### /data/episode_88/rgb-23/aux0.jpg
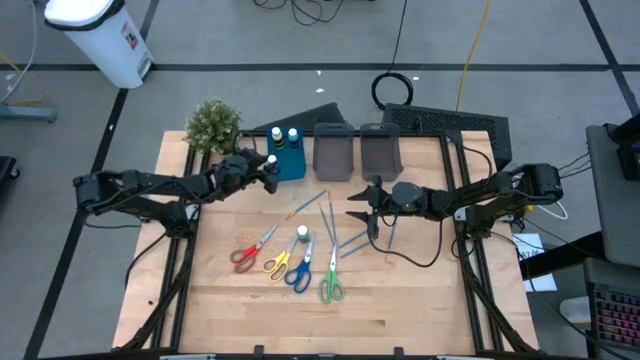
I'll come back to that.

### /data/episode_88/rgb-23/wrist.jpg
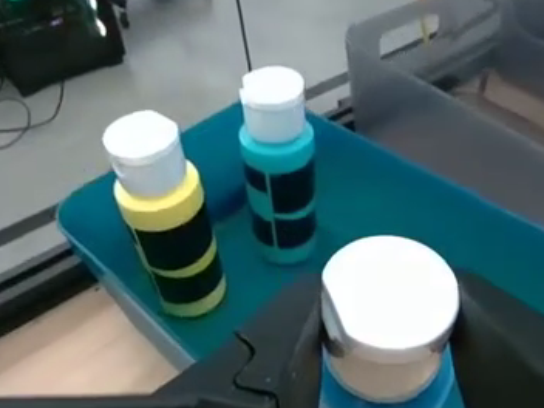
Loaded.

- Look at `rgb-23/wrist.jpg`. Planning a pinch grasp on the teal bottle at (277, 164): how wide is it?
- Looks like 3.1 cm.
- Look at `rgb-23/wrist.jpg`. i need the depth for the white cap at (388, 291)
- About 9.2 cm.
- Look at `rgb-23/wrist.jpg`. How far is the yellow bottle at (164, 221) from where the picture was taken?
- 19.4 cm, roughly.
